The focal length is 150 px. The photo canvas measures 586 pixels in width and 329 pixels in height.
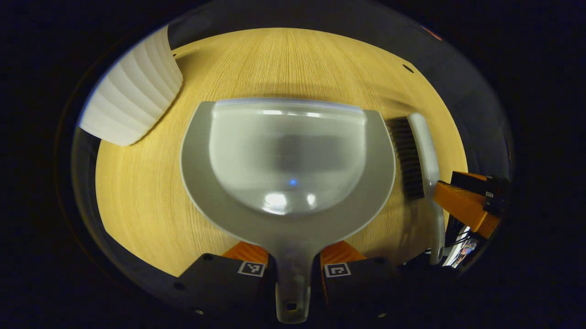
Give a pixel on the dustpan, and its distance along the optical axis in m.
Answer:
(288, 159), 0.140 m

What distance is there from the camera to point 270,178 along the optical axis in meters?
0.14

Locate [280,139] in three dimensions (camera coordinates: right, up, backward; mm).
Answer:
(-11, 31, -142)

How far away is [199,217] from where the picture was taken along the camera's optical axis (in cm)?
12.7

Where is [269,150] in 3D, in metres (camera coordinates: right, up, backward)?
(-0.022, 0.019, -0.140)

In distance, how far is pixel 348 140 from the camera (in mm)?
148

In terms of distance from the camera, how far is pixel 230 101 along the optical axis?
0.431 feet

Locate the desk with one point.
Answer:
(146, 205)

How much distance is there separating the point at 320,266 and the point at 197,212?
134mm

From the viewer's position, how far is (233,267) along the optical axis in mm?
58

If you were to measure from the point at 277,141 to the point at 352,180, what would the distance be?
89 millimetres

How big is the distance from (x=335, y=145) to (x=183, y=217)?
0.19m

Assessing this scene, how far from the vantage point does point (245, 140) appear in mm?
139

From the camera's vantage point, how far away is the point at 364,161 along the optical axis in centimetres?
14.5

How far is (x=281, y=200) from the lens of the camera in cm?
13.2

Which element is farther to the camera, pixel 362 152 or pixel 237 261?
pixel 362 152

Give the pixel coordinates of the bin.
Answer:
(130,98)

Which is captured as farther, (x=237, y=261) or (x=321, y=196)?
(x=321, y=196)

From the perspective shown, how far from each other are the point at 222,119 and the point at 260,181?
0.285 ft
